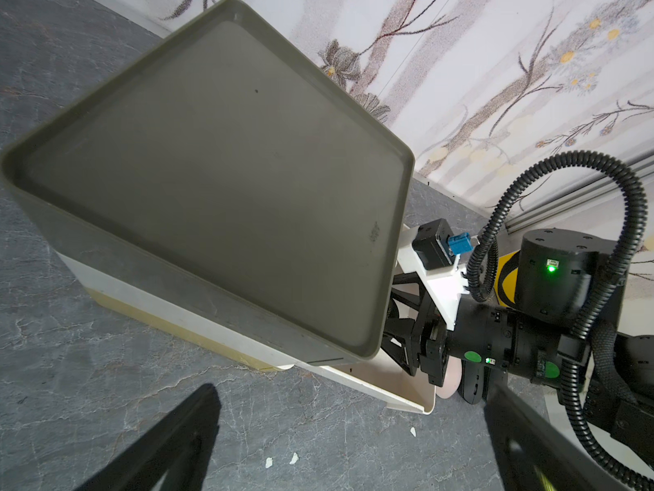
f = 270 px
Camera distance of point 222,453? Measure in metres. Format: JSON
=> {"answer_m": 0.294}
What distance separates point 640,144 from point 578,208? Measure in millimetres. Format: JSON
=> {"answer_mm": 182}
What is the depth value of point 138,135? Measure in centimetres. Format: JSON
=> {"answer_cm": 15.5}
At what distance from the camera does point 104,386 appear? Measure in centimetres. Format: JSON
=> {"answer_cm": 27.1}
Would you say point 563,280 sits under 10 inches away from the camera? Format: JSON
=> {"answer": true}
